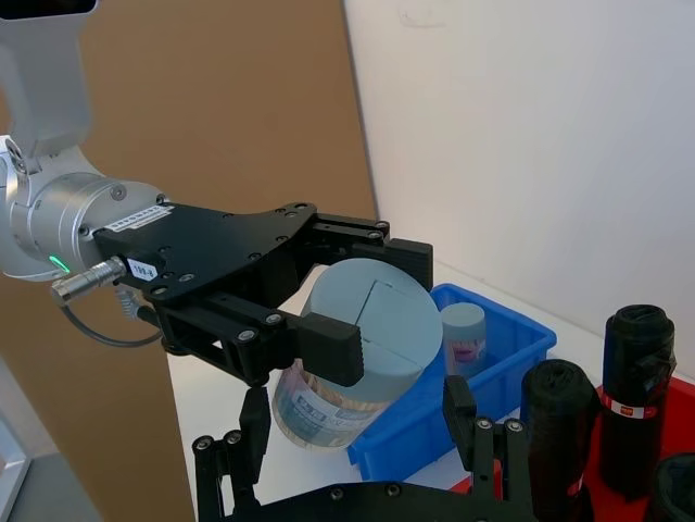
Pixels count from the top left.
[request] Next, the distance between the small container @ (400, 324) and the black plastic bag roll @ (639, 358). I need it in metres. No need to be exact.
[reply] 0.23 m
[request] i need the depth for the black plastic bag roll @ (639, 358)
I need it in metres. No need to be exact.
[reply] 0.28 m
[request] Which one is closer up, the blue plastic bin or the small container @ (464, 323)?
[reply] the blue plastic bin
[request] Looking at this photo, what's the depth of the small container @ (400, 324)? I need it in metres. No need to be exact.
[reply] 0.15 m
